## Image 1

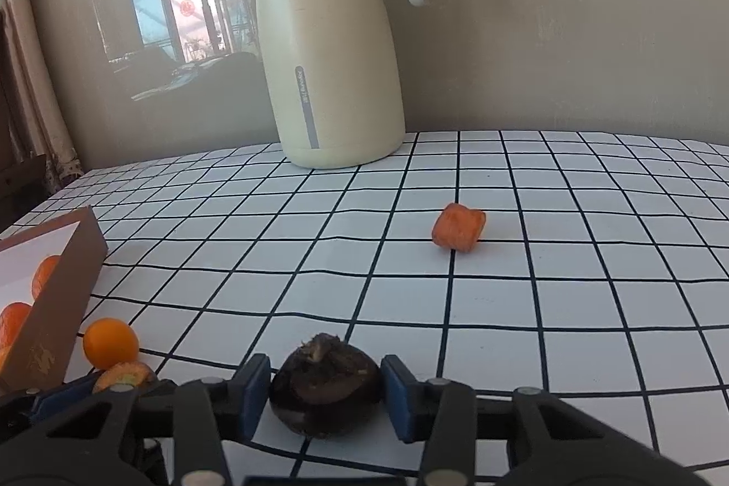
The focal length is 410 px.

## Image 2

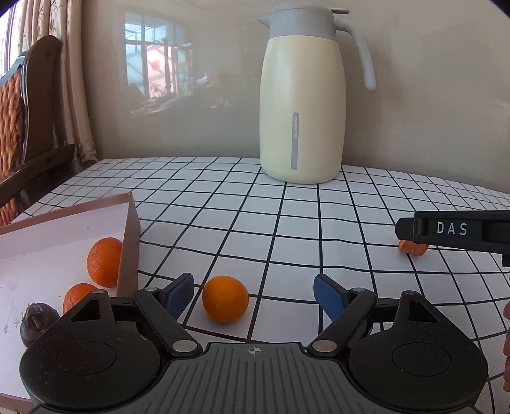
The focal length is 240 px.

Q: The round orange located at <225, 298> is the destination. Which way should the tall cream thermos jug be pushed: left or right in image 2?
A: left
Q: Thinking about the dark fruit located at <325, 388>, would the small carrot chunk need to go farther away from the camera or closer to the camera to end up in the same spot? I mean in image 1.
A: closer
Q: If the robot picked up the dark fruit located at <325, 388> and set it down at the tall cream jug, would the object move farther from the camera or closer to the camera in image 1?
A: farther
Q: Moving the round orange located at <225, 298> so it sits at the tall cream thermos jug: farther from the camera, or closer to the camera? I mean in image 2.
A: farther
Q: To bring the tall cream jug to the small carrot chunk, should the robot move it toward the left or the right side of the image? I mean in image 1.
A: right
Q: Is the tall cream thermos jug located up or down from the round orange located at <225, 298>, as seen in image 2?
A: up
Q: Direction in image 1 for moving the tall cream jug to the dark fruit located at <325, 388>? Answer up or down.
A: down
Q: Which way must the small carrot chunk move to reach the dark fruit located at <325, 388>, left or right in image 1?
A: left
